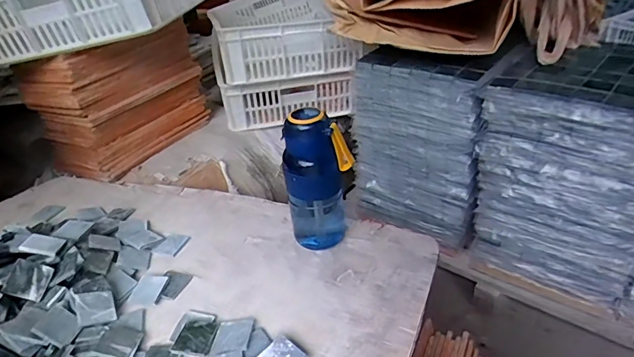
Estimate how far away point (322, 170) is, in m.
0.623
